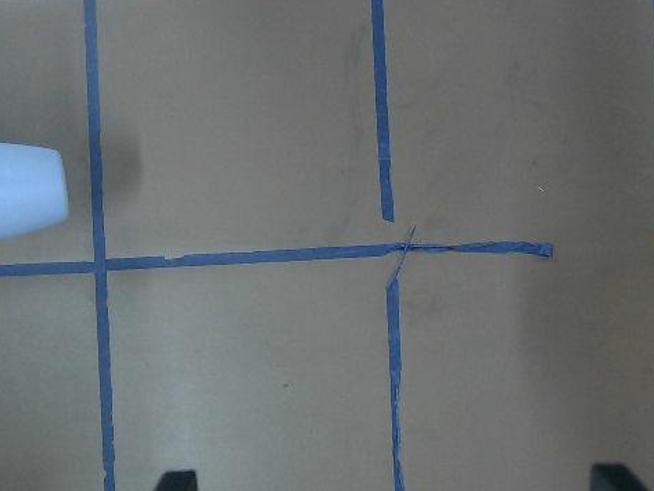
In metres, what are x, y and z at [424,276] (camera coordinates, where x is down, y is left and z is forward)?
(0.026, -0.082, 0.535)

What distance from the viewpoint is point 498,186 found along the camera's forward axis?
1.750ft

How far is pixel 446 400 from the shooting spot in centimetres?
53.4

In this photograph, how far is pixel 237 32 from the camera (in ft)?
1.774

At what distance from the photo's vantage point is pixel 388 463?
536mm

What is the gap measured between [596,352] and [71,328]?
44.0 cm

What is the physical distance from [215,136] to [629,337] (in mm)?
384

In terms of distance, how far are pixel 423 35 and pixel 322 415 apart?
32.8 centimetres

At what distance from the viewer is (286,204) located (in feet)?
1.769

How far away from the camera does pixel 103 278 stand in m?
0.543

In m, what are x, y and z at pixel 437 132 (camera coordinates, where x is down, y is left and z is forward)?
(-0.094, -0.092, 0.535)

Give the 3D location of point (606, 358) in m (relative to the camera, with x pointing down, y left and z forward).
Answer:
(0.094, -0.233, 0.530)

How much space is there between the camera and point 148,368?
542 millimetres

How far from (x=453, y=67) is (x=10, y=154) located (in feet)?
1.158

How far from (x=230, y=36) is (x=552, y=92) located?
10.70 inches

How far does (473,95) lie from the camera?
0.534 metres

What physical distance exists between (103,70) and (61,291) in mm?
189

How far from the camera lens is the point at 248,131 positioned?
54.0cm
